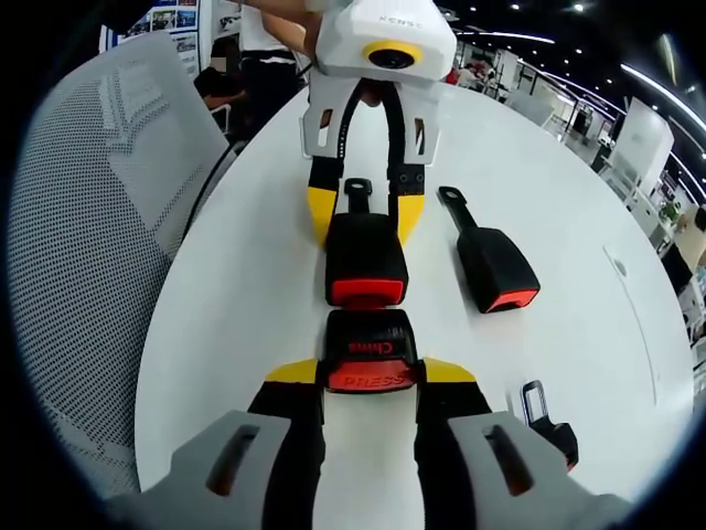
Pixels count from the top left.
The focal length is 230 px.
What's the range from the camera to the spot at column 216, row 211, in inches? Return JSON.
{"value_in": 8.1}
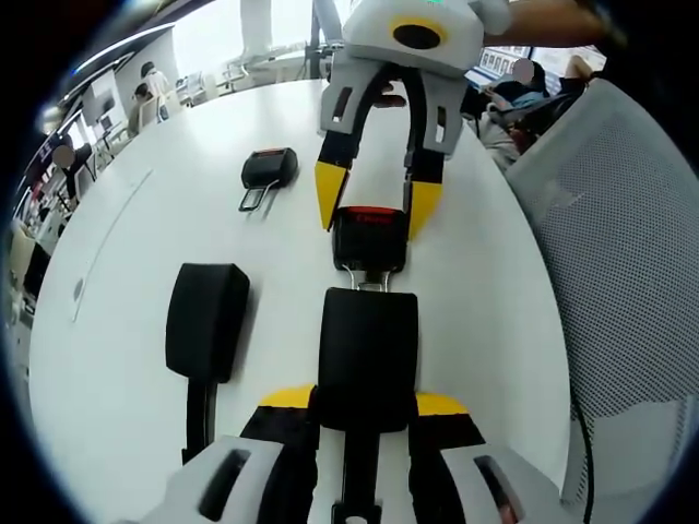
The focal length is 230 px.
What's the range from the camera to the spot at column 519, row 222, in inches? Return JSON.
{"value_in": 7.8}
